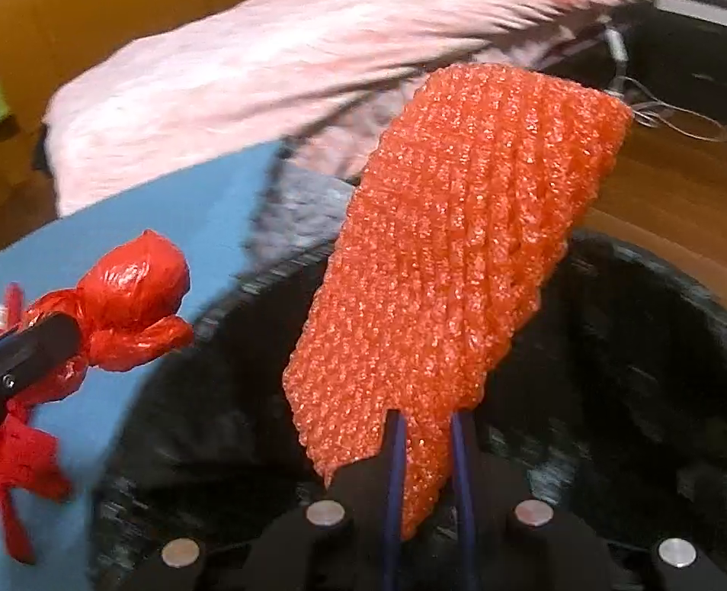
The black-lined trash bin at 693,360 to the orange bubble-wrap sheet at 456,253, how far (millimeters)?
163 mm
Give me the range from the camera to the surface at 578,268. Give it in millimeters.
258 mm
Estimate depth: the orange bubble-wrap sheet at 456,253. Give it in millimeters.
120 mm
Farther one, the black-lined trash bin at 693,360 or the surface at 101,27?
the surface at 101,27
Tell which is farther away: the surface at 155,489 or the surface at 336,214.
the surface at 336,214
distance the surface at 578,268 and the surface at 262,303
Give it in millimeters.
199 mm
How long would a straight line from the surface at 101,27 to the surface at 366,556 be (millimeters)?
3423 mm
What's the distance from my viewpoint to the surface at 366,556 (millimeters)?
71 mm
